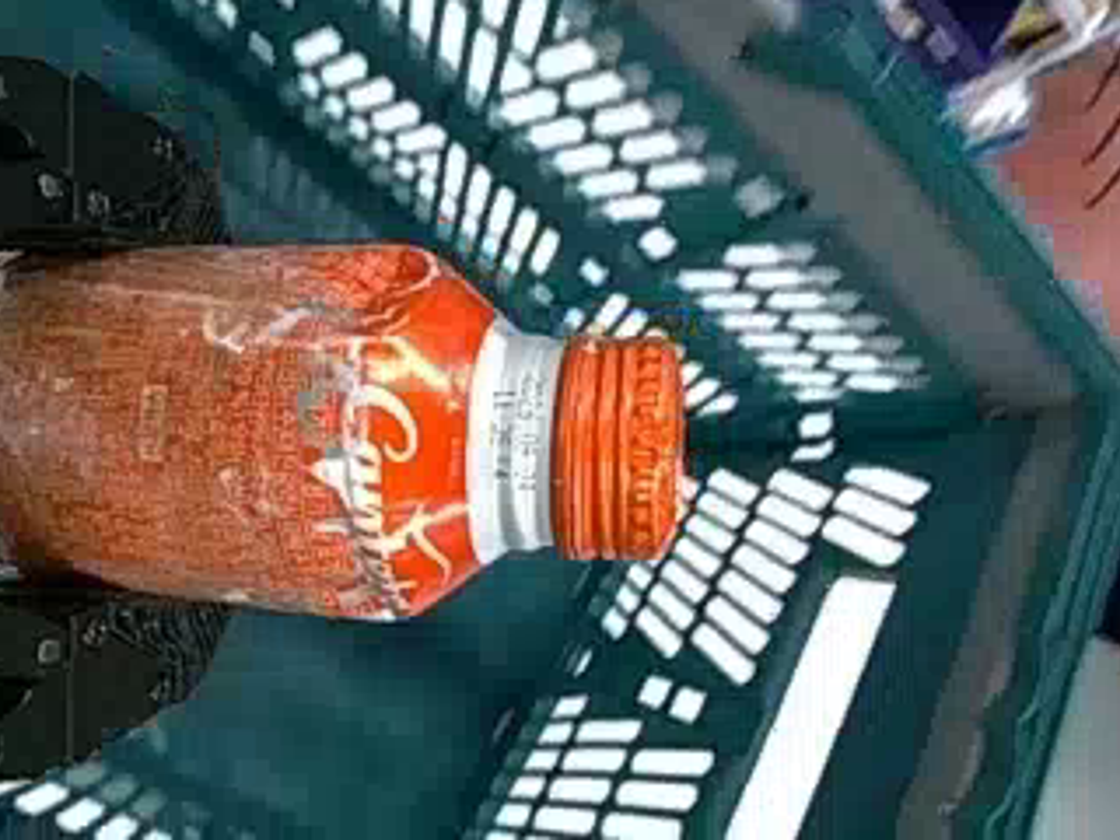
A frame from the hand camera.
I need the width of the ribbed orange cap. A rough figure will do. 22 millimetres.
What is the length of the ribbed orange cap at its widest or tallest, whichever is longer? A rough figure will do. 39 millimetres.
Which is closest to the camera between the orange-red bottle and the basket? The orange-red bottle.
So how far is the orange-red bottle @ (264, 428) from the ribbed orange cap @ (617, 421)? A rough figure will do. 60 millimetres.
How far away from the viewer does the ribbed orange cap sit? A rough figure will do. 129 millimetres.
